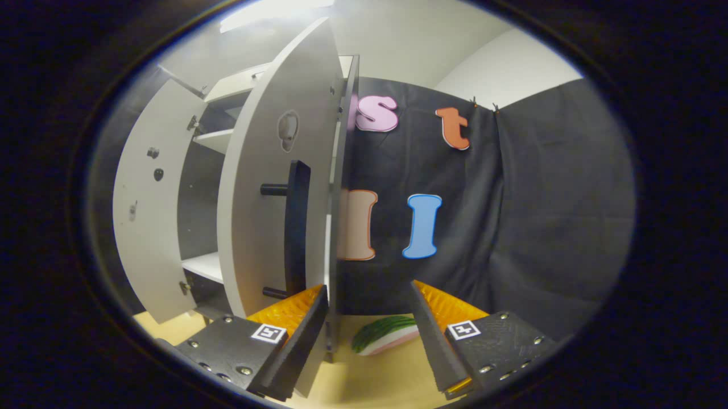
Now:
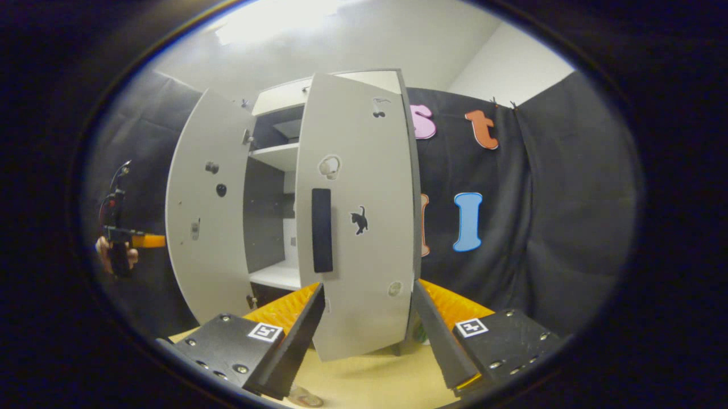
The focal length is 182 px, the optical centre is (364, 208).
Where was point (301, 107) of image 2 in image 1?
[246, 92]
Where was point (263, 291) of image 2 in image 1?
[198, 280]
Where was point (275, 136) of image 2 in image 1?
[225, 121]
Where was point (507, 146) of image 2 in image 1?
[479, 148]
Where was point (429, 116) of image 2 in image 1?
[393, 108]
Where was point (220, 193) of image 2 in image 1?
[157, 177]
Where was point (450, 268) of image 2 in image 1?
[396, 276]
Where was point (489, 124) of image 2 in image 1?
[462, 123]
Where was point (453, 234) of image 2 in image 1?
[403, 239]
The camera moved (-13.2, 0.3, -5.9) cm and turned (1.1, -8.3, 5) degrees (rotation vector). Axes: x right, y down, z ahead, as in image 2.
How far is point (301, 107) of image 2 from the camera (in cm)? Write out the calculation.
In image 1: (246, 92)
Lens distortion: too large to triangulate
Depth by eye ≈ 45.6 cm
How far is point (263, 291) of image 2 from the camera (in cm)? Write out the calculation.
In image 1: (198, 280)
Lens distortion: too large to triangulate
Depth by eye ≈ 47.8 cm
